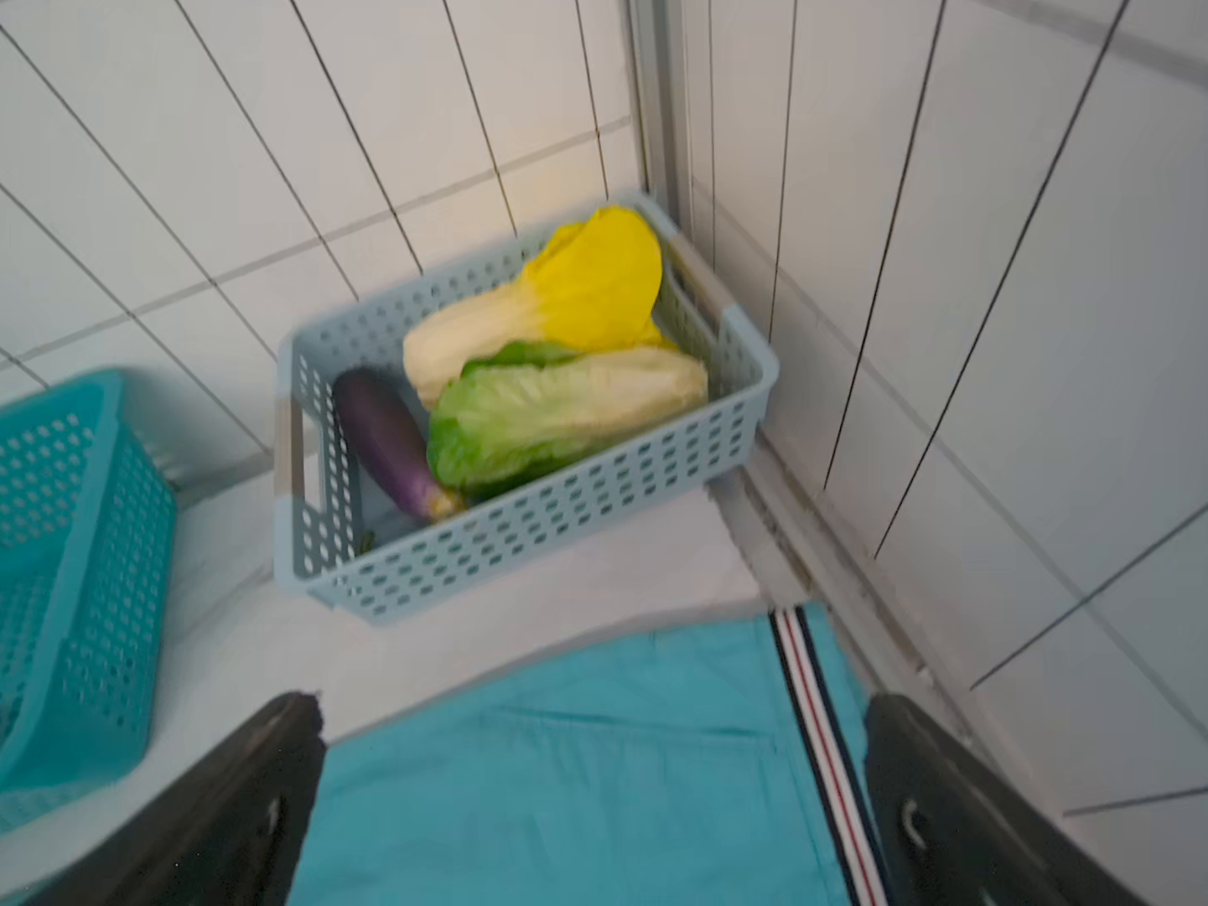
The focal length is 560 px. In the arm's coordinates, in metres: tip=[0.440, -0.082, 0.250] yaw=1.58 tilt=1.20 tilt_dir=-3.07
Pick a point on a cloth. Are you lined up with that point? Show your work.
Cloth: pixel (644, 771)
Where the gripper would land, going straight down: (687, 869)
Error right in the picture ≈ -0.019 m
Error up in the picture ≈ 0.038 m
Picture right, in the arm's axes = (cos(yaw), sin(yaw)) = (cos(1.58), sin(1.58)) = (-0.009, 1.000)
Picture up, in the arm's axes = (-sin(yaw), cos(yaw)) = (-1.000, -0.009)
Move = error right × picture right + error up × picture up = -0.019 × (-0.009, 1.000) + 0.038 × (-1.000, -0.009) = (-0.038, -0.019) m
New position = tip + move = (0.440, -0.082) + (-0.038, -0.019) = (0.402, -0.101) m
Distance to move = √((-0.038)² + (-0.019)²) = 0.042 m
Lined up (within 0.02 m)? 0.042 ≥ 0.02, so no
